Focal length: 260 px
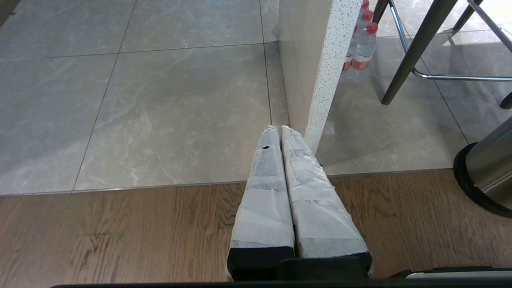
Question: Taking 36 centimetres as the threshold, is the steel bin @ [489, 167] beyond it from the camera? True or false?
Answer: True

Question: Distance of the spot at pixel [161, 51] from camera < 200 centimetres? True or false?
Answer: True

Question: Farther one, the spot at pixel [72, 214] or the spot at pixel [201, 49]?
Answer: The spot at pixel [201, 49]

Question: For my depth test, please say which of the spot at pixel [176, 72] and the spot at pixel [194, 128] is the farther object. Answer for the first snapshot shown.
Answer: The spot at pixel [176, 72]

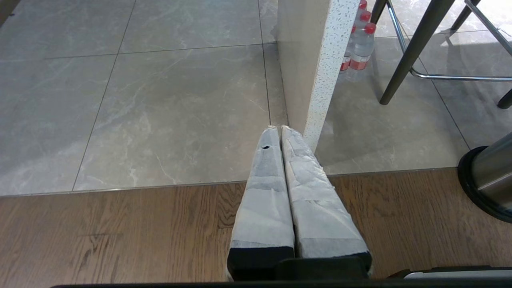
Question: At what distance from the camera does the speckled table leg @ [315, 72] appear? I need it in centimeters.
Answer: About 45.0 centimetres

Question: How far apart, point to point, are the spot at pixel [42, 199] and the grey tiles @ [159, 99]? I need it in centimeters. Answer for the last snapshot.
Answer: About 47.1 centimetres

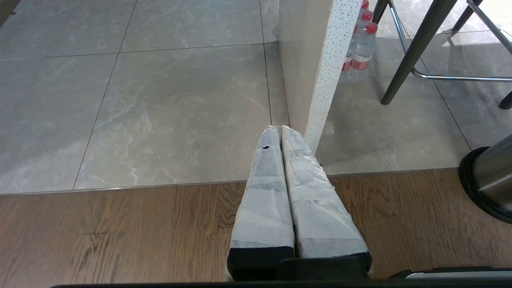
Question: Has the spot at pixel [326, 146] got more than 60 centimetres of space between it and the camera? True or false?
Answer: True

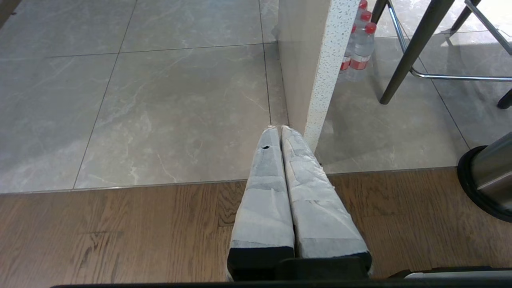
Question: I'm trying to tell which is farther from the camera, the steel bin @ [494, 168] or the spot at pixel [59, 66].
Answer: The spot at pixel [59, 66]

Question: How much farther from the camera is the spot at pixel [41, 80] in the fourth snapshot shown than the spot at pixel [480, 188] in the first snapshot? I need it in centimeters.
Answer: 31.9 centimetres

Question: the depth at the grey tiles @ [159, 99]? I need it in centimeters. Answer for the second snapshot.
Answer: About 95.7 centimetres

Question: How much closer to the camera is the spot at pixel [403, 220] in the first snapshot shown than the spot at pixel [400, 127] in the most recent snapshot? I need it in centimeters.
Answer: 15.5 centimetres

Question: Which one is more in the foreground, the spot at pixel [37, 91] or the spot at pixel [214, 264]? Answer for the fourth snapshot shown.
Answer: The spot at pixel [214, 264]

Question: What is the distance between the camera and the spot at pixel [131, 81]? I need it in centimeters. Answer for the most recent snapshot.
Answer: About 101.3 centimetres

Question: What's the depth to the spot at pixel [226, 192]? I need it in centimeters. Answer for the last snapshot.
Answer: About 76.3 centimetres

